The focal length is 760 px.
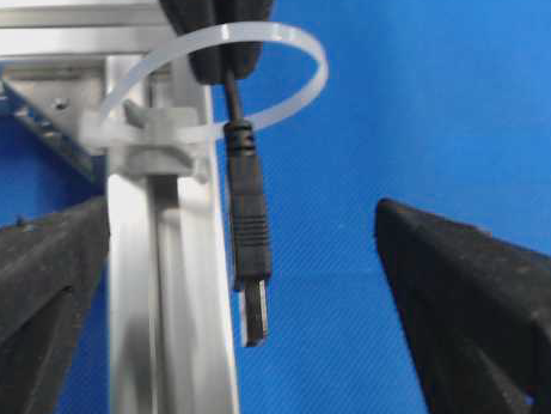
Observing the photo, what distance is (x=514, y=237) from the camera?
0.775 feet

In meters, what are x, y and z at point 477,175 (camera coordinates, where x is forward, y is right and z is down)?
(0.245, 0.064, -0.010)

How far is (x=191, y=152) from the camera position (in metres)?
0.200

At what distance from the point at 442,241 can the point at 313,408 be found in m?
0.096

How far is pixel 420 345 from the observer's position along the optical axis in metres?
0.137

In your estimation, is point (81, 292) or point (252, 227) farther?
point (252, 227)

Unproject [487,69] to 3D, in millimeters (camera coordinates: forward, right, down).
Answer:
(267, 73, -47)

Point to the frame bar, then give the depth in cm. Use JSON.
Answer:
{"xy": [166, 315], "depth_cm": 18.4}

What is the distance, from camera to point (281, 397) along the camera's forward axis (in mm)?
204

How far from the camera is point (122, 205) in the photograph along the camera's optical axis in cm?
19.3

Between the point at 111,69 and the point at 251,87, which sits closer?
the point at 111,69

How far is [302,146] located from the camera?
0.242 meters

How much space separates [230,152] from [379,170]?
0.081 meters

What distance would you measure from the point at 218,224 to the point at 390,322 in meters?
0.059

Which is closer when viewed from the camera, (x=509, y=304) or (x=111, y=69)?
(x=509, y=304)

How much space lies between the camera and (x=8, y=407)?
0.114 metres

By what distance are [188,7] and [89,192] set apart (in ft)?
0.257

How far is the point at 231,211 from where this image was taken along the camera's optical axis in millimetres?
166
